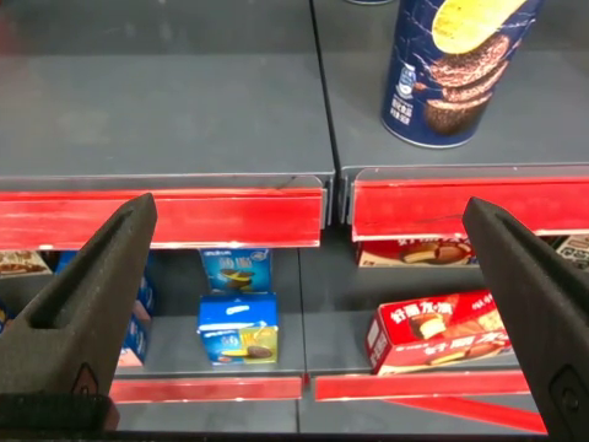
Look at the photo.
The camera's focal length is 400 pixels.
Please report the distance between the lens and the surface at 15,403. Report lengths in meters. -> It's 0.059 meters away.
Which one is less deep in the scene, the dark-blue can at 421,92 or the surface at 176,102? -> The dark-blue can at 421,92 is nearer the lens.
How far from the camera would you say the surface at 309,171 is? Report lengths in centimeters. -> Roughly 26.0 centimeters from the viewpoint.
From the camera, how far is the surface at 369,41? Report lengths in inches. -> I'd say 13.8 inches.
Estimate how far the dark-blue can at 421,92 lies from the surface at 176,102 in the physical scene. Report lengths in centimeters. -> roughly 17.3 centimeters
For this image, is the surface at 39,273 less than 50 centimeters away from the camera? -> Nope
